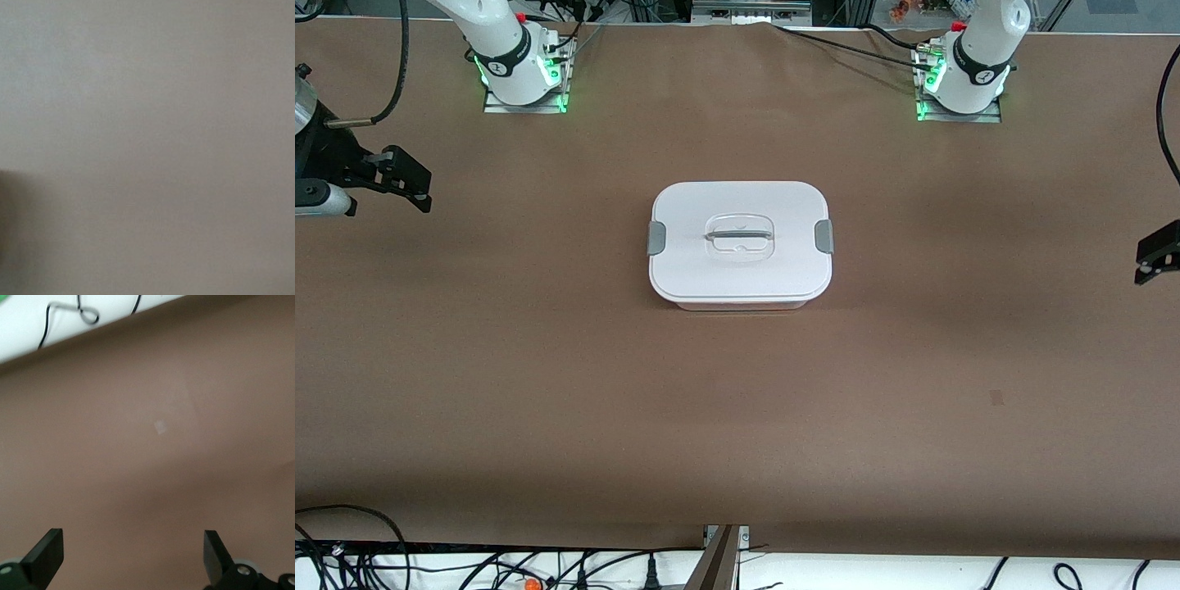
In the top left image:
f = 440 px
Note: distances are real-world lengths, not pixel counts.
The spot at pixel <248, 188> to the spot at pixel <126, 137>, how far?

roughly 7.0 inches

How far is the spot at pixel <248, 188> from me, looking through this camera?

roughly 22.7 inches

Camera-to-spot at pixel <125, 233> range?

roughly 23.8 inches

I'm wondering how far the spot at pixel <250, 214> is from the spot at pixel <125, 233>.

roughly 6.8 inches

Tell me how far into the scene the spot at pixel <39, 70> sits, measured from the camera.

roughly 24.1 inches

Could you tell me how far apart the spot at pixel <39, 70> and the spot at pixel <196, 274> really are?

roughly 13.7 inches

